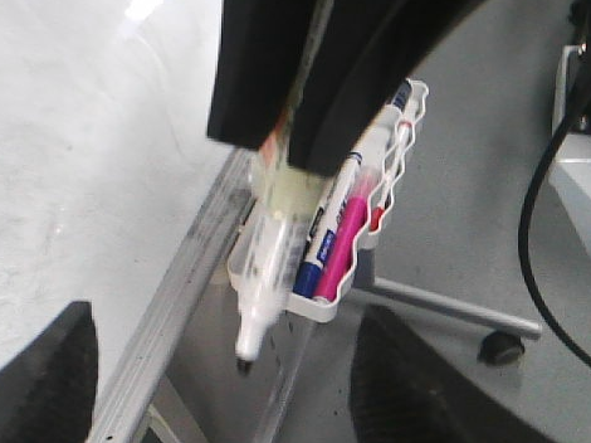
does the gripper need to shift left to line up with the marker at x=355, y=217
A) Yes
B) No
B
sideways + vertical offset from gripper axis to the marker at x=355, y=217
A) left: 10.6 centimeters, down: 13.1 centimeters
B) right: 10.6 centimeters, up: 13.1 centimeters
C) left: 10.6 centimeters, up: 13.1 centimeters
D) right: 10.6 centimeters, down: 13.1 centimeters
D
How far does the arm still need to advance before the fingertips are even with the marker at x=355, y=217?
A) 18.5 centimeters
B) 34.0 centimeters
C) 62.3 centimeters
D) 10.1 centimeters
B
